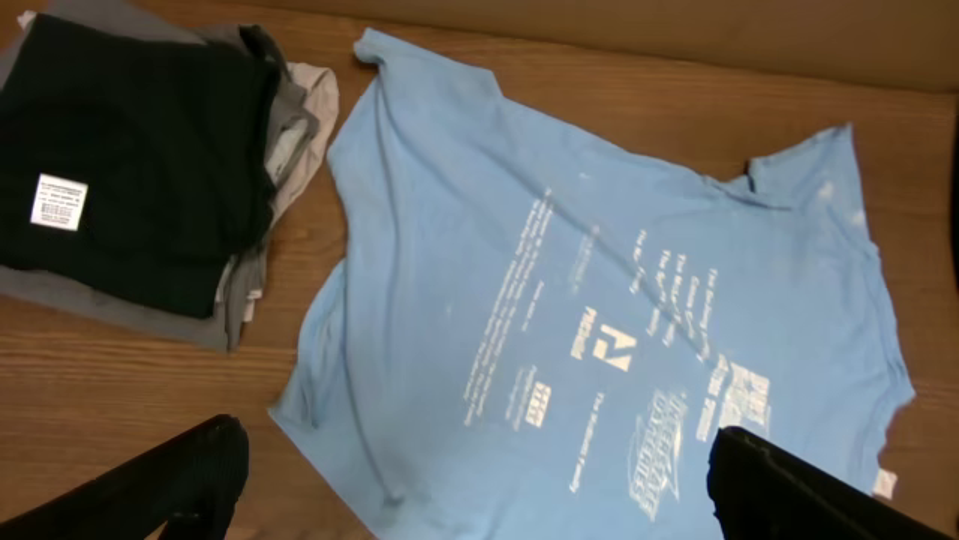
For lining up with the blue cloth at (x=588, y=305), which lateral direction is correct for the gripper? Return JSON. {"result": "right"}
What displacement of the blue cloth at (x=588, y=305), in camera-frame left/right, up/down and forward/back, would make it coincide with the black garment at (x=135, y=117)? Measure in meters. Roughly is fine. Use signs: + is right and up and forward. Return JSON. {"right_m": -0.37, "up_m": 0.15, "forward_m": -0.16}
